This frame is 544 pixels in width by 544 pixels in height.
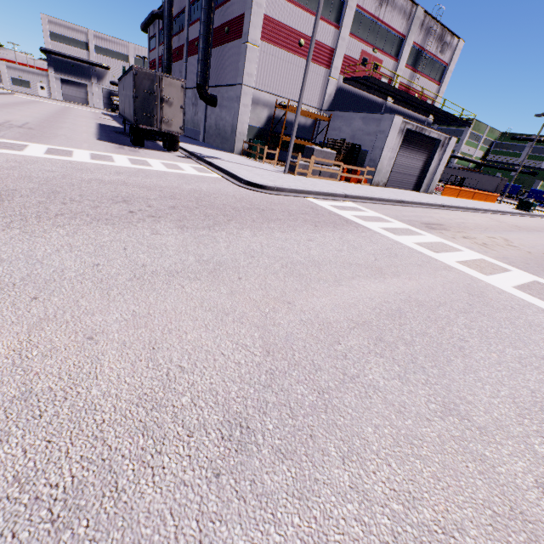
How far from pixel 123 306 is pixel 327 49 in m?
27.7

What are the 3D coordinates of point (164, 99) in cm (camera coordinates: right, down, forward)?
(-608, -973, 1538)

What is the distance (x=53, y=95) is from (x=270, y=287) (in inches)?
3379

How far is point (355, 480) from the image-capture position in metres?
2.01

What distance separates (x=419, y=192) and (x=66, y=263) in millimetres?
27557

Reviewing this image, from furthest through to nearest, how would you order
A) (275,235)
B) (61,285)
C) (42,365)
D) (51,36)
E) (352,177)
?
(51,36) > (352,177) > (275,235) > (61,285) > (42,365)

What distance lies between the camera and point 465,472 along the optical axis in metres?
2.23

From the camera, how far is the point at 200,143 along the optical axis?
26.2 metres

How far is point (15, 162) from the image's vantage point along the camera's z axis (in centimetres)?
796

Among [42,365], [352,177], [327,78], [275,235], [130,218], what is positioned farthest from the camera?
[327,78]

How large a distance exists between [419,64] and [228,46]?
65.5 ft

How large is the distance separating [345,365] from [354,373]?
0.13 m

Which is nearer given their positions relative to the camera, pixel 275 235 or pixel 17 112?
pixel 275 235

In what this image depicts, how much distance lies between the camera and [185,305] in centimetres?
348

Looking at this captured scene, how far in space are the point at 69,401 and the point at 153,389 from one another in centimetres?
60

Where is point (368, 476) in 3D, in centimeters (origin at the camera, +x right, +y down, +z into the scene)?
(73, 154, 205)

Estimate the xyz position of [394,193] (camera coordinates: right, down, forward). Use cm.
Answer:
(886, -567, 1962)

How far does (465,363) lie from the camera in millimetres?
3555

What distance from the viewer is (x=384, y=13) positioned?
2355 cm

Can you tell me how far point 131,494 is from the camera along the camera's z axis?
168 cm

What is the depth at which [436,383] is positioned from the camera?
3.10 m

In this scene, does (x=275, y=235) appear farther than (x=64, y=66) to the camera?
No

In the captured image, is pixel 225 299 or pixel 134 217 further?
pixel 134 217
